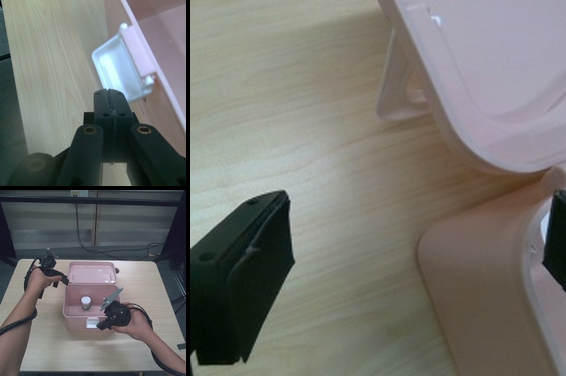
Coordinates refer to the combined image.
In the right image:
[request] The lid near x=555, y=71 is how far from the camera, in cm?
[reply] 15.8 centimeters
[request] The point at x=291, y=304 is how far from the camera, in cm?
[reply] 20.7 centimeters
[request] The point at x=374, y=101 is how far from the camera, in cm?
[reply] 23.8 centimeters
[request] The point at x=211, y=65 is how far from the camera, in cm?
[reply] 21.7 centimeters
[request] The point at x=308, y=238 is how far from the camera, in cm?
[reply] 21.5 centimeters
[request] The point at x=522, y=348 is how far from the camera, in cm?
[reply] 12.0 centimeters
